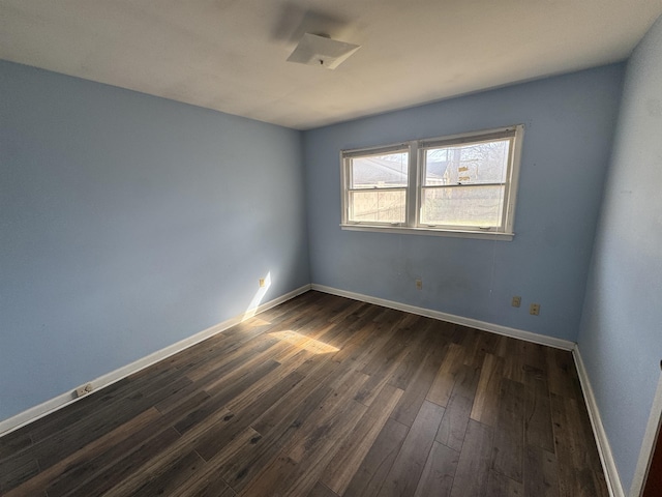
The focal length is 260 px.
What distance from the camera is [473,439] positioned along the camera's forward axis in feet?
5.10

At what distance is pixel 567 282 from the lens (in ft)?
7.50

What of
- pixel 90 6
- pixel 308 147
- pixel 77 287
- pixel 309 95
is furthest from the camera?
pixel 308 147

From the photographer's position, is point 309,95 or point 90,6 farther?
point 309,95

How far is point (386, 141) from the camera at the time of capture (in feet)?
9.99

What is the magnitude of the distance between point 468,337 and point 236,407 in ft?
7.29

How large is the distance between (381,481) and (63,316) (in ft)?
7.84

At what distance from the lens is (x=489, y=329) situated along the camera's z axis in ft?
8.91

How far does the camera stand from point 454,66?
6.19ft

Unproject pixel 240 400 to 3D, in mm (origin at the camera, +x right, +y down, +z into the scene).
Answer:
(-673, 1127, 1927)

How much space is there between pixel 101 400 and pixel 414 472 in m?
2.27

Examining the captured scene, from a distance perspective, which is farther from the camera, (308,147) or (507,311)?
(308,147)

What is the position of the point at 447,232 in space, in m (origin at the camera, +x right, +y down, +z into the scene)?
(1.25, -0.17, 2.79)

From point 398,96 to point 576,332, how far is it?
2.69 meters

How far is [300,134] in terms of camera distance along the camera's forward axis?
12.0 feet

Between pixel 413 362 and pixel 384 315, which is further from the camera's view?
pixel 384 315

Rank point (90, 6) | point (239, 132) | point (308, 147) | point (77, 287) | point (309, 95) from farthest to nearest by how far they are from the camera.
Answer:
point (308, 147) → point (239, 132) → point (309, 95) → point (77, 287) → point (90, 6)

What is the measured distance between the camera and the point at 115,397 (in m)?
2.01

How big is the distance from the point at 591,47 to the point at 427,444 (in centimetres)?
269

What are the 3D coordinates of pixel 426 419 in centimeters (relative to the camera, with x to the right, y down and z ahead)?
(63, 112, 170)

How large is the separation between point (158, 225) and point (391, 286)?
2631mm

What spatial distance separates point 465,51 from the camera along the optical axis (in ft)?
5.51

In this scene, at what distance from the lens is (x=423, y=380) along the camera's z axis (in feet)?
6.75
